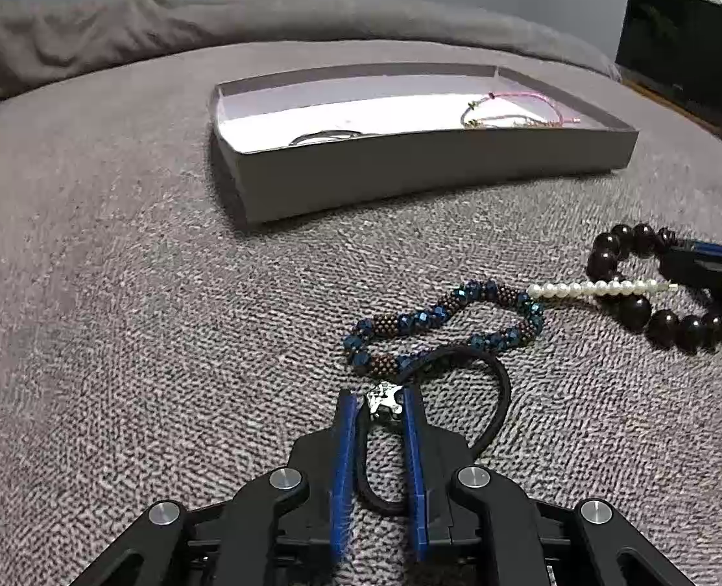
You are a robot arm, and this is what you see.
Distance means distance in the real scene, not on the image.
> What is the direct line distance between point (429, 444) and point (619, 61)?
191.7 cm
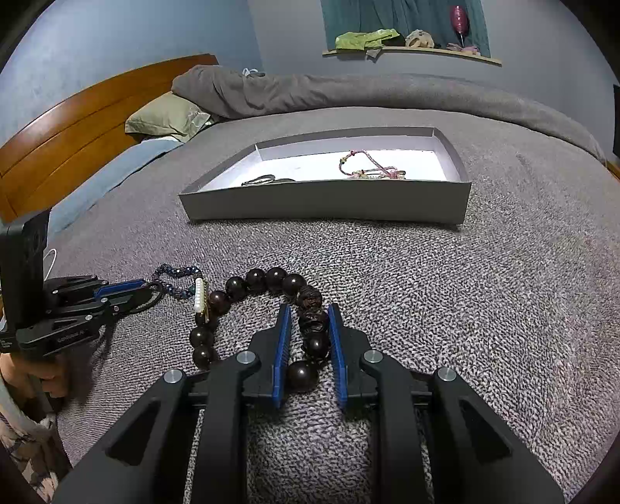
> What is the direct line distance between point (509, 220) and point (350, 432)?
20.6 cm
